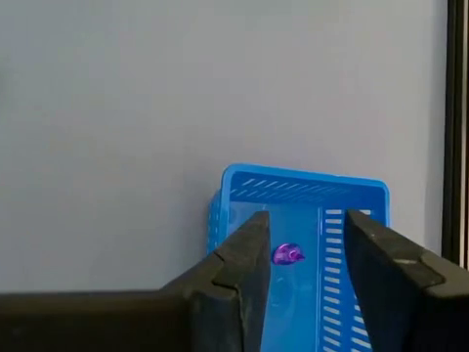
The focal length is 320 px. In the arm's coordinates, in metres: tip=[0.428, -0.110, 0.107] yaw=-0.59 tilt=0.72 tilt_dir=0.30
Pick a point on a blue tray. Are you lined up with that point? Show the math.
Blue tray: at (301, 186)
Going straight down, the gripper lands at: (206, 230)
Offset right in the picture ≈ 0.047 m
Offset up in the picture ≈ 0.028 m
Picture right, in the arm's axes = (cos(yaw), sin(yaw)) = (cos(-0.59), sin(-0.59)) = (0.831, -0.556)
Picture up, in the arm's axes = (-sin(yaw), cos(yaw)) = (0.556, 0.831)
Move = offset right × picture right + offset up × picture up = 0.047 × (0.831, -0.556) + 0.028 × (0.556, 0.831) = (0.055, -0.003) m
Goal = tip + move = (0.428, -0.110) + (0.055, -0.003) = (0.483, -0.113) m
Length of the move = √(0.055² + (-0.003)²) = 0.055 m
Lined up (within 0.02 m)? 0.055 ≥ 0.02, so no
